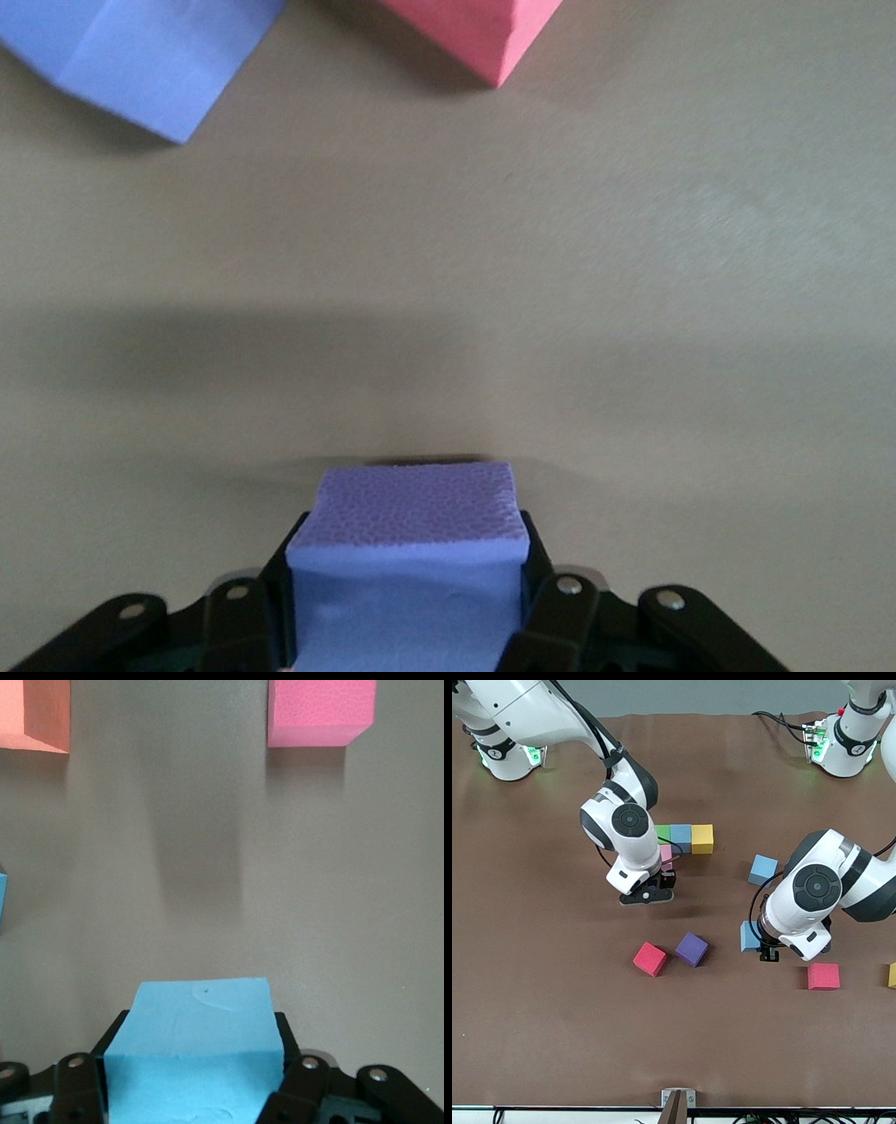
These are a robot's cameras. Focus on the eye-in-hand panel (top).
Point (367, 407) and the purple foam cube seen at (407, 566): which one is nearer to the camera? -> The closer one is the purple foam cube seen at (407, 566).
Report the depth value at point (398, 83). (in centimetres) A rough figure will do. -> It's about 19 centimetres away.
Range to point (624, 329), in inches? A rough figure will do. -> 8 inches or so.
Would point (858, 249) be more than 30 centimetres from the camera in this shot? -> no
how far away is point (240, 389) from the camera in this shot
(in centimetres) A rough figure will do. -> The depth is 20 centimetres.
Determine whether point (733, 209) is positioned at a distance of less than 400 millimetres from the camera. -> yes
